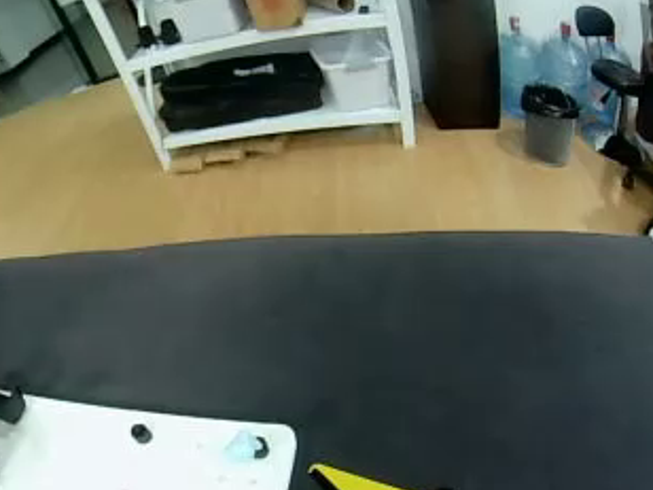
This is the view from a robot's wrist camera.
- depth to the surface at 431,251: 37.6 cm
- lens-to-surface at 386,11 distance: 156.5 cm
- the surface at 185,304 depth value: 35.6 cm
